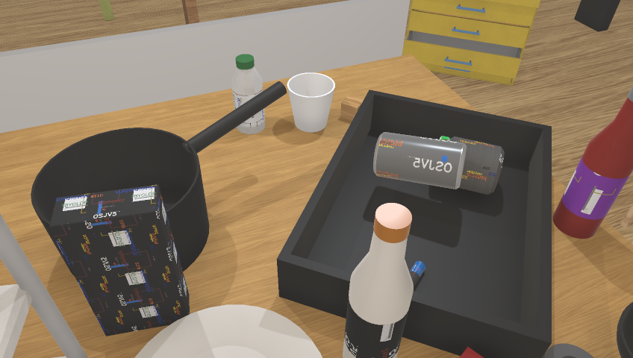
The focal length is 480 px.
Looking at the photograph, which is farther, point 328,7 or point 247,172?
point 328,7

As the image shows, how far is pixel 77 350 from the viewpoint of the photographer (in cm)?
51.6

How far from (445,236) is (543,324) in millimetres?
203

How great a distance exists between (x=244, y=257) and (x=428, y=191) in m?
0.303

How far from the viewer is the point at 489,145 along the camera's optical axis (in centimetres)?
72.0

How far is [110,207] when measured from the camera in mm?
454

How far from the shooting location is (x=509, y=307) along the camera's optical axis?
595 mm

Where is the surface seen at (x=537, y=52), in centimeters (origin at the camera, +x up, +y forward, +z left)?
(69.9, 265.1, -121.8)

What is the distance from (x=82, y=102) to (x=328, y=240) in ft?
1.911

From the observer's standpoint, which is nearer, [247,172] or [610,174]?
[610,174]

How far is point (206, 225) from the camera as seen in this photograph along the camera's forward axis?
0.663 metres

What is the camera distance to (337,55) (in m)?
1.086

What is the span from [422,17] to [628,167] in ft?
5.961

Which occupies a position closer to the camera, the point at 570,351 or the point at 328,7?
the point at 570,351

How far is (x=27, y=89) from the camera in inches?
34.36

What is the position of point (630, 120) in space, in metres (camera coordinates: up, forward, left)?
(0.070, 0.571, -0.373)

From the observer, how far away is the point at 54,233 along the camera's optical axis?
44.2 centimetres
